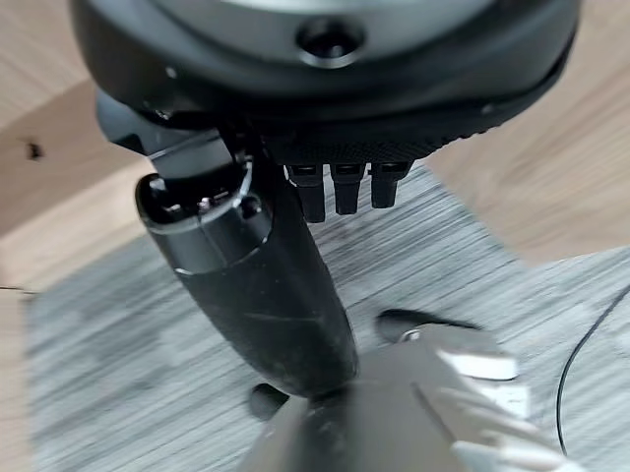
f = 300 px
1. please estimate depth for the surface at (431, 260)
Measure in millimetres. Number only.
551
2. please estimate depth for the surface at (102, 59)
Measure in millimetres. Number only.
49
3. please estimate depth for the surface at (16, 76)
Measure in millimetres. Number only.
513
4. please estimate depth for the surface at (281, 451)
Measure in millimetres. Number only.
125
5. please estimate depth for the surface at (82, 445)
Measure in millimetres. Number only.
568
